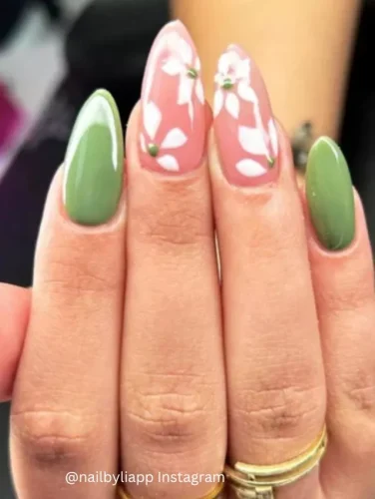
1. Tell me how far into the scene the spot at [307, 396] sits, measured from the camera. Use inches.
8.1 inches
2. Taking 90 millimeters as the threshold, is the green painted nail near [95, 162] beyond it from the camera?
yes
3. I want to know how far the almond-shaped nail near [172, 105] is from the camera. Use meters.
0.190 meters
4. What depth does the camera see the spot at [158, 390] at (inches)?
7.9 inches
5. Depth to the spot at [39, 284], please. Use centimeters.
20.0 centimeters
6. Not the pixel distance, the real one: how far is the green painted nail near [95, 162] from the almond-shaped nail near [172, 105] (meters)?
0.018 meters
